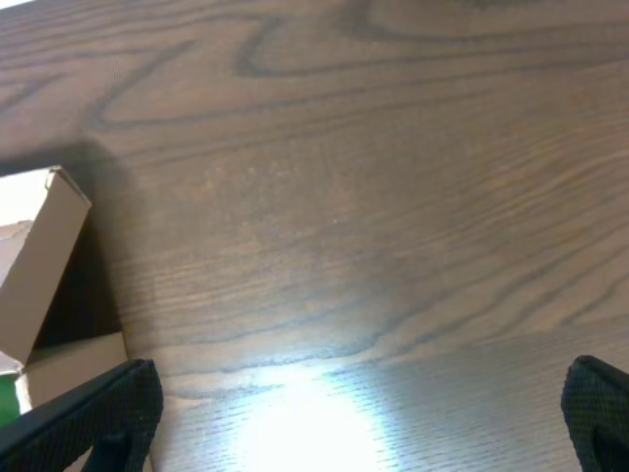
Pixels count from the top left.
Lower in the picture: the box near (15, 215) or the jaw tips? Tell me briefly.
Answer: In the picture, the jaw tips appear lower than the box near (15, 215).
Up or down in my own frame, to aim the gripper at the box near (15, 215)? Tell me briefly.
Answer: You'd move down.
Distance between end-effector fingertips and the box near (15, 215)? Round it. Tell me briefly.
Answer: My estimate: 34 cm.
